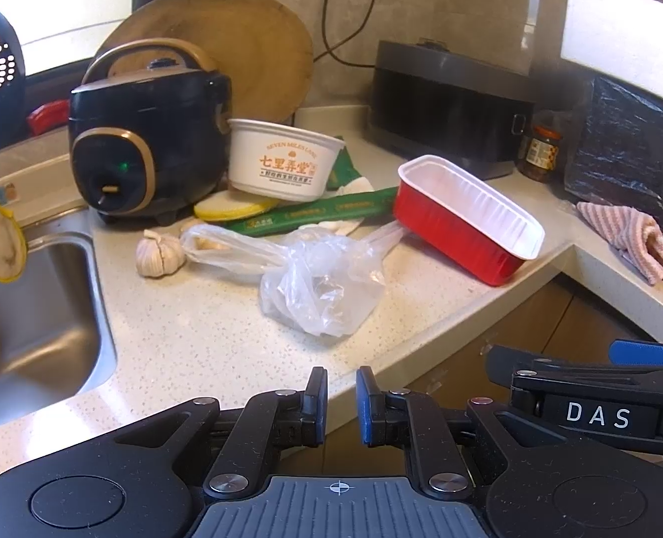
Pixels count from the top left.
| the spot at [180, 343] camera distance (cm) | 28.3 |
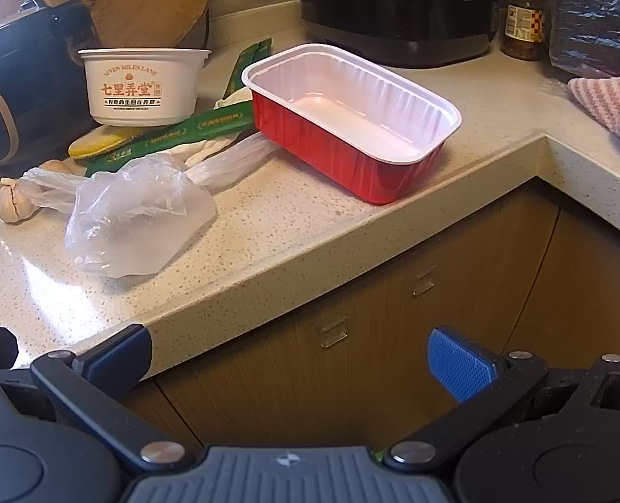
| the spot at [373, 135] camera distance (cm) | 39.2 |
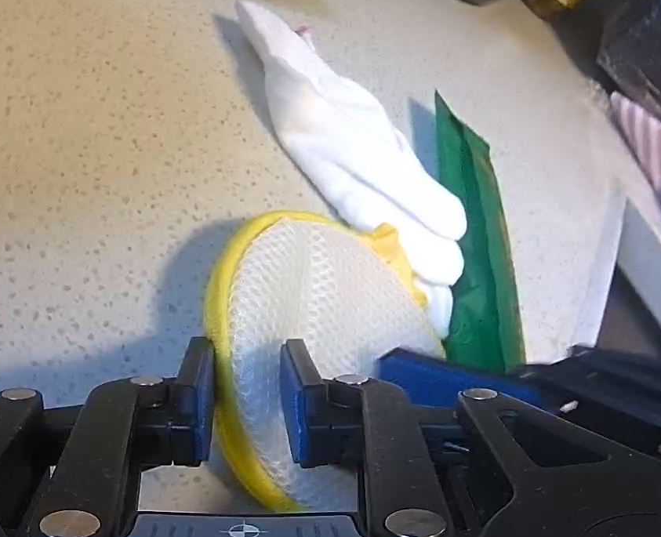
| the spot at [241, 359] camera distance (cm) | 15.1 |
